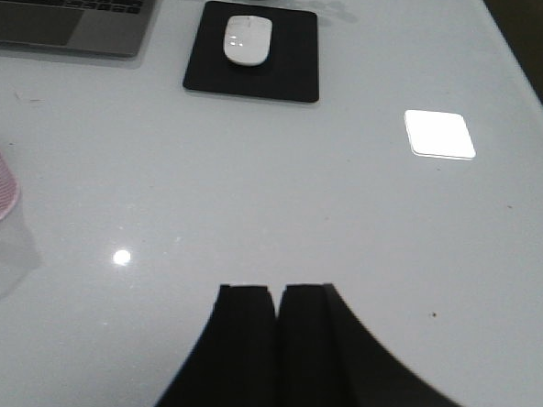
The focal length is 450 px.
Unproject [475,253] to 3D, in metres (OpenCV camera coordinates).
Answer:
(0.189, 0.046, 0.423)

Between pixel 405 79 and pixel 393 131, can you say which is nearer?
pixel 393 131

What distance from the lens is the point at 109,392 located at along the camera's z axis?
0.320 meters

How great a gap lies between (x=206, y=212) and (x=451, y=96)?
0.351 metres

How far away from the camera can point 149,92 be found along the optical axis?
524mm

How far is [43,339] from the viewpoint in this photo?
0.339 m

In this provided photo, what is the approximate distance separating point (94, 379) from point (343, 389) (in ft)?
0.972

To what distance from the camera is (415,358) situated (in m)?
0.355

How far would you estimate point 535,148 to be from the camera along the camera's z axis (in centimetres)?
52.1

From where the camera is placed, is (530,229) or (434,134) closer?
(530,229)

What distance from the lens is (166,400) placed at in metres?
0.072

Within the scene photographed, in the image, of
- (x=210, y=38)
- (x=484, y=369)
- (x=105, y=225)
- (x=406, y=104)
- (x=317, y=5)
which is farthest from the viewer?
(x=317, y=5)

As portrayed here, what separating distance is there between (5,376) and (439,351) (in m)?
0.322

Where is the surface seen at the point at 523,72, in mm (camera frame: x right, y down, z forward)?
(340, -176, 614)

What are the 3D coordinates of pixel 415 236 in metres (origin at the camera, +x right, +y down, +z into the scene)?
(0.135, 0.031, 0.428)

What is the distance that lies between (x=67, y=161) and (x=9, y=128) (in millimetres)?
81

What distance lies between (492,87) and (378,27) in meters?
0.182

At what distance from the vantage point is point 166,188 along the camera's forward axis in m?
0.437

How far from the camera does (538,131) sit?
54.0 cm

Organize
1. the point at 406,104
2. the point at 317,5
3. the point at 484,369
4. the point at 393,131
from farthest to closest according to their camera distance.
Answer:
the point at 317,5 → the point at 406,104 → the point at 393,131 → the point at 484,369

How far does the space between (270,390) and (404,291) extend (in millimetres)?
335

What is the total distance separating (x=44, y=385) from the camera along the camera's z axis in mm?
319
